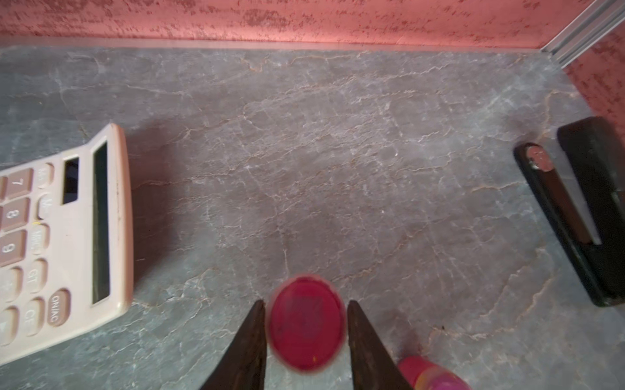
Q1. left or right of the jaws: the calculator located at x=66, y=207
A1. left

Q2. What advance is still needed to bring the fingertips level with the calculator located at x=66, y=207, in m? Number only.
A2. 0.059

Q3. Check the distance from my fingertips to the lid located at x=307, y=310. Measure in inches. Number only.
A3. 0.7

